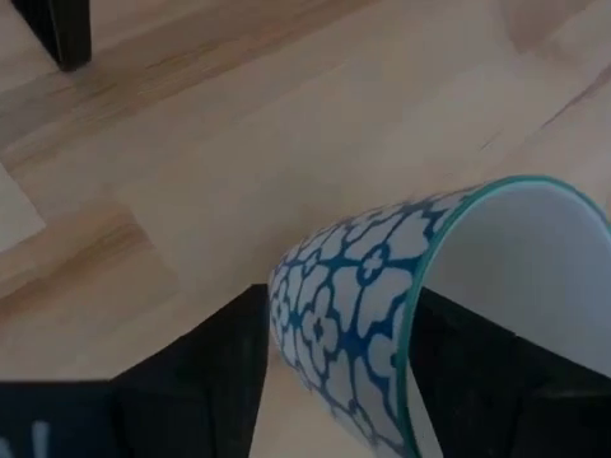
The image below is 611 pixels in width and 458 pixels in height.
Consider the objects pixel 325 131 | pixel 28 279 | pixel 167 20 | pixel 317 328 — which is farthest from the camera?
pixel 325 131

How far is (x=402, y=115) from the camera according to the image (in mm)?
215

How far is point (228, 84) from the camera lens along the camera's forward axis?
17.5 centimetres

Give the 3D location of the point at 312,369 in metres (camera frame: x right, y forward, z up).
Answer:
(0.002, 0.110, -0.038)

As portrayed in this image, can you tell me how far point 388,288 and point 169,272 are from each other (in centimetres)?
10.3

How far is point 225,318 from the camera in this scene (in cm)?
8.1

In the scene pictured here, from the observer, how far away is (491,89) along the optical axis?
0.245 m

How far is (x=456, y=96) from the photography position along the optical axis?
9.17 inches

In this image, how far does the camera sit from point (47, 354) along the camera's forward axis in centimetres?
14.3

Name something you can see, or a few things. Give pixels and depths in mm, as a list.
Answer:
- mug (353, 299): 95 mm

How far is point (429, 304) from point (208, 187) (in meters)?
0.110

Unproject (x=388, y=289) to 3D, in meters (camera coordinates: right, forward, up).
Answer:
(0.018, 0.087, -0.013)

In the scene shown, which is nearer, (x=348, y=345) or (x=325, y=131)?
(x=348, y=345)

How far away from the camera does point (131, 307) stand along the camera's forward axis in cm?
15.6

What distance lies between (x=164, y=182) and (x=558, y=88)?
261mm

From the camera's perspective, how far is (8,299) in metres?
0.139

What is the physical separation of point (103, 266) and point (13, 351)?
0.040 metres

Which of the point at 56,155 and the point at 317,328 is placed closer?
the point at 317,328
